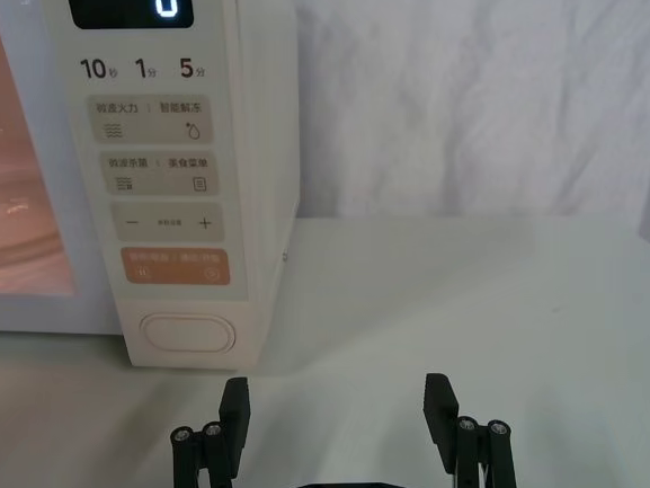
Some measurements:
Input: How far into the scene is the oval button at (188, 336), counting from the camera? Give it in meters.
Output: About 0.263 m.
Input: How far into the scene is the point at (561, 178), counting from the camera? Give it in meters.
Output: About 0.577 m.
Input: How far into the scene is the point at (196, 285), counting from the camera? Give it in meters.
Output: About 0.246 m.
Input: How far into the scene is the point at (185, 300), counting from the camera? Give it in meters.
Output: About 0.251 m.
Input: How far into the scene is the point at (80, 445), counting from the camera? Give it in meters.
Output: About 0.239 m.
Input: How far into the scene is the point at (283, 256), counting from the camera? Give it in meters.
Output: About 0.378 m.
